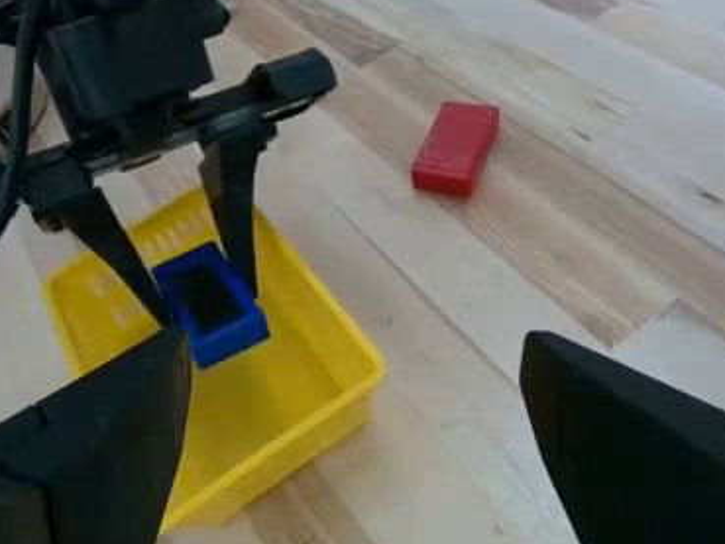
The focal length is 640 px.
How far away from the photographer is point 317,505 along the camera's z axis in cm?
28.6

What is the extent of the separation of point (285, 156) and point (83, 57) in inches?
8.01

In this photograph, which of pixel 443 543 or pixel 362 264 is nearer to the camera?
pixel 443 543

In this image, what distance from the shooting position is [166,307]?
0.909ft

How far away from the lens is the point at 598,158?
1.233 feet

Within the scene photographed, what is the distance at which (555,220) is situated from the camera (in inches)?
13.98

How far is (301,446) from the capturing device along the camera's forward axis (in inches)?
10.35

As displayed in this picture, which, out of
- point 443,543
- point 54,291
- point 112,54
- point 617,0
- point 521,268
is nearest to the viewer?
point 112,54

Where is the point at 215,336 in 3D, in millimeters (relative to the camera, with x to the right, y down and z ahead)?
(-62, 27, 263)

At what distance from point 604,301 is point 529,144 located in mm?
114

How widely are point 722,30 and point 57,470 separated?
474 millimetres

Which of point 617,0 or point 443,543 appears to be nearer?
point 443,543

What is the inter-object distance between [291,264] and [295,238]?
8.1 cm

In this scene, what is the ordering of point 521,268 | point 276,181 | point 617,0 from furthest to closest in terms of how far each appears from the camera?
point 617,0, point 276,181, point 521,268

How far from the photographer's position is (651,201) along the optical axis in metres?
0.35

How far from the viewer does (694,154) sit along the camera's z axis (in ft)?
1.20

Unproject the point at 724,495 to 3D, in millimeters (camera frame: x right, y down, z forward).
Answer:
(35, 22, 67)

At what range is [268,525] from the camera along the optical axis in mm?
284

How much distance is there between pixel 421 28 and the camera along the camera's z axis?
476 mm

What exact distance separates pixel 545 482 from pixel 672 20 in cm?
32.4

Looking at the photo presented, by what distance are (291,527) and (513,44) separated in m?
0.34

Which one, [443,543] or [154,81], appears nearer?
[154,81]

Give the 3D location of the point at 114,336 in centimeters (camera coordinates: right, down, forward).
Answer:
(-13.4, 3.5, 33.5)
